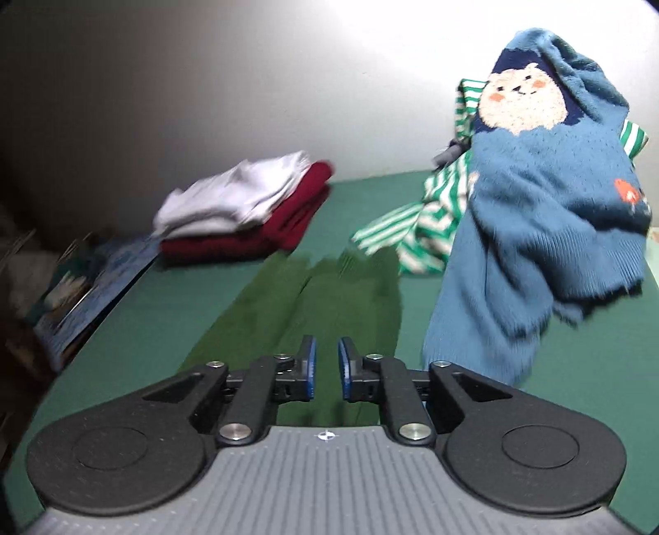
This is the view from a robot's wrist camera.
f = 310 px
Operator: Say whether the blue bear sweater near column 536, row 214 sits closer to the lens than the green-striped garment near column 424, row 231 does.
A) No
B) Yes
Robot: B) Yes
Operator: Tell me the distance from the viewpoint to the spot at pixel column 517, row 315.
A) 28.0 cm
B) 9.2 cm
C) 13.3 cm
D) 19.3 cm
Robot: D) 19.3 cm
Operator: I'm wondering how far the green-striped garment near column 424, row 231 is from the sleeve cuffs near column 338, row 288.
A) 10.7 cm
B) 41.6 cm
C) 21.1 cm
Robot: A) 10.7 cm
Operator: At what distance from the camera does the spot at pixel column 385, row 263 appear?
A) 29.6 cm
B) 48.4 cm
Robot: A) 29.6 cm
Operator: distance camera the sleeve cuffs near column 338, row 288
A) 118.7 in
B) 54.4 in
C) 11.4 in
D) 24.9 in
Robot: C) 11.4 in
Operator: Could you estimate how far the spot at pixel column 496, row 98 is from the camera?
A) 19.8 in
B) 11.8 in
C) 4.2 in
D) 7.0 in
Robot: B) 11.8 in
